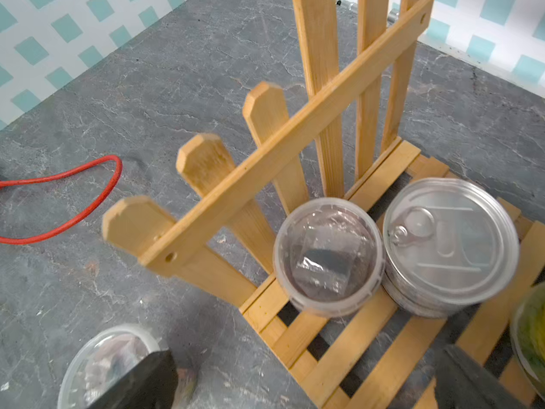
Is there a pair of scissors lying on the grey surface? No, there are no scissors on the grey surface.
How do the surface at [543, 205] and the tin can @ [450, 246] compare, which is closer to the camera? The tin can @ [450, 246]
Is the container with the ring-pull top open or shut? The container with the ring-pull top is shut.
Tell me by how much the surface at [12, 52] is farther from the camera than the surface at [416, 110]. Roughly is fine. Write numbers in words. Seventeen centimetres
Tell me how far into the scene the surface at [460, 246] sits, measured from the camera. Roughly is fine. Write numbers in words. Sixteen centimetres
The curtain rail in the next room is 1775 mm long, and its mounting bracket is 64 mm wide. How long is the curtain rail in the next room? The curtain rail is 1775 mm long.
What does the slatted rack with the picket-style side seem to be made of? The slatted rack seems to be made of wood.
